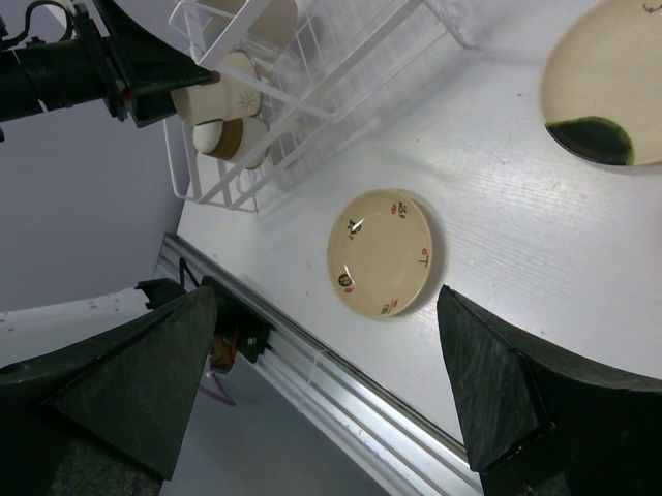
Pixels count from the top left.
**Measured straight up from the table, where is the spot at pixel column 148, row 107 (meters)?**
Its height is 0.220 metres.

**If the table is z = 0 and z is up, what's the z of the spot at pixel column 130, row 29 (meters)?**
Its height is 0.266 metres.

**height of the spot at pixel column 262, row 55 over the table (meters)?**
It's 0.080 metres up.

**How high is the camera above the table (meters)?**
It's 0.402 metres up.

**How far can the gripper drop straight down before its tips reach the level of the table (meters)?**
I'd estimate 0.292 metres.

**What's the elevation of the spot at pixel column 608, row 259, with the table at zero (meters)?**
It's 0.000 metres up.

